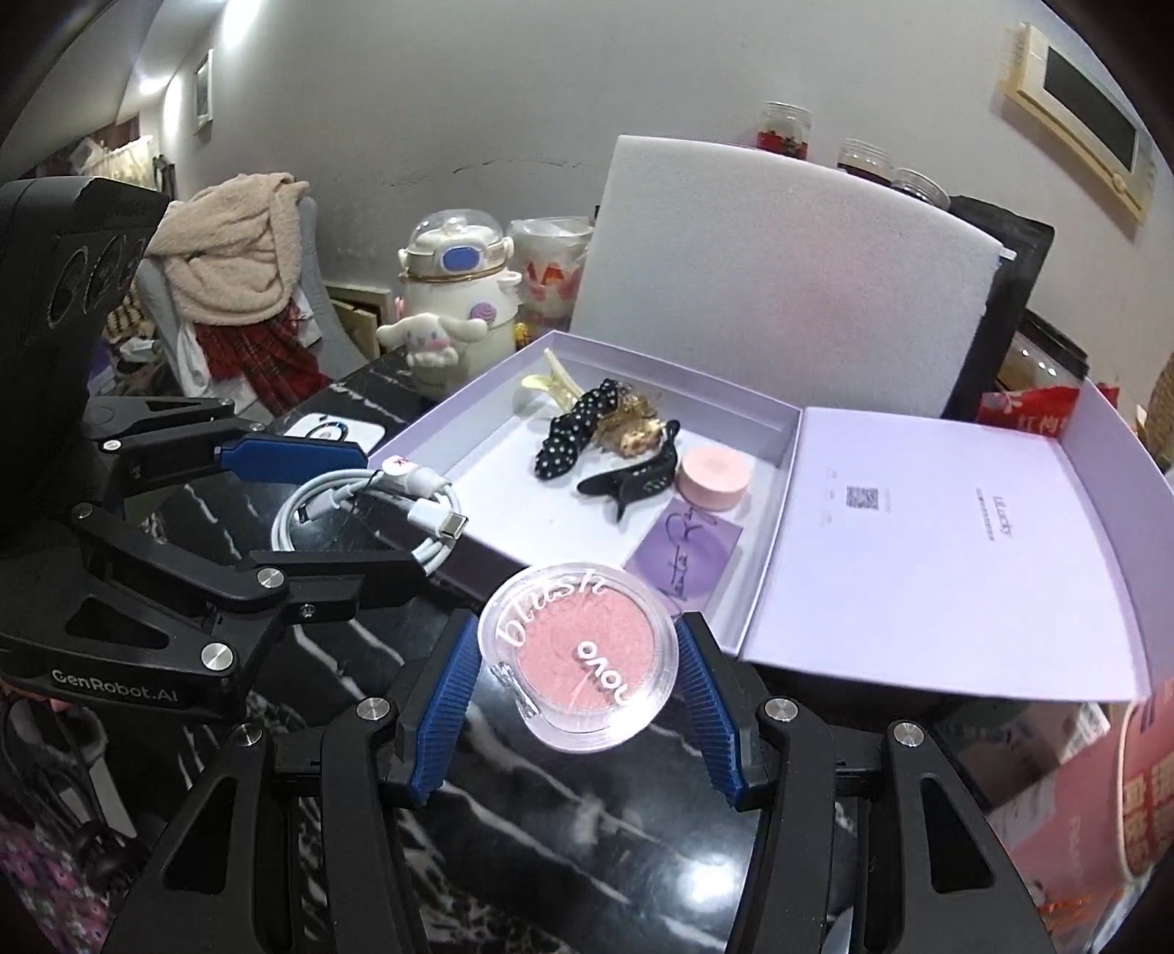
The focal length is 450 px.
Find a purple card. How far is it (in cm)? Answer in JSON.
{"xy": [682, 558], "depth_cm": 25.0}
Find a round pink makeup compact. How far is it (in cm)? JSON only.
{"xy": [580, 641], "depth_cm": 11.6}
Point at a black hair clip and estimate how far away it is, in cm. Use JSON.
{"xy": [572, 432], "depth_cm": 31.7}
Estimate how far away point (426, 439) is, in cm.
28.2
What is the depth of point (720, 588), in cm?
25.5
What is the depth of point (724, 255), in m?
0.31
